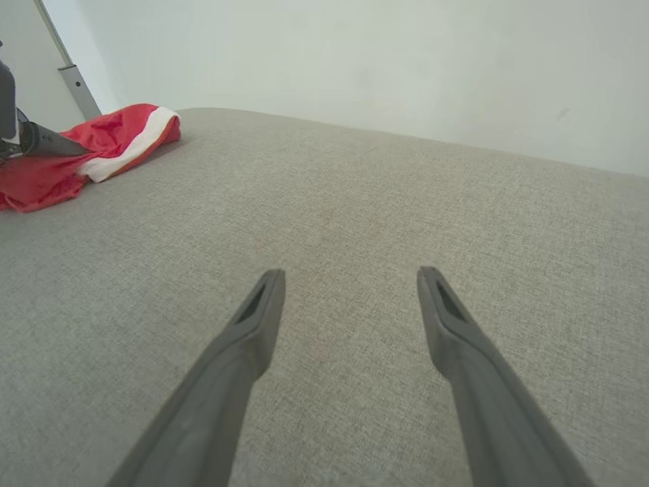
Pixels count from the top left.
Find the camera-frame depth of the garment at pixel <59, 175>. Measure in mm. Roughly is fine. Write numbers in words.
three hundred thirty-one millimetres
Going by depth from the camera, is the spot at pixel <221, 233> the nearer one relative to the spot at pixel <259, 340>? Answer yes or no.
no
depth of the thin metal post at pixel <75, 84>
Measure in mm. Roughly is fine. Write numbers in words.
nine hundred ninety-five millimetres
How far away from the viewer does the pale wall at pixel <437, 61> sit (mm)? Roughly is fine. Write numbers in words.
four hundred sixty-four millimetres
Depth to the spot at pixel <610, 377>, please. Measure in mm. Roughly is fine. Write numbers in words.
one hundred twenty-two millimetres
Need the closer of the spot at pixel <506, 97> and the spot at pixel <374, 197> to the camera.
the spot at pixel <374, 197>
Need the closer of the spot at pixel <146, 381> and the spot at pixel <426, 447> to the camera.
the spot at pixel <426, 447>
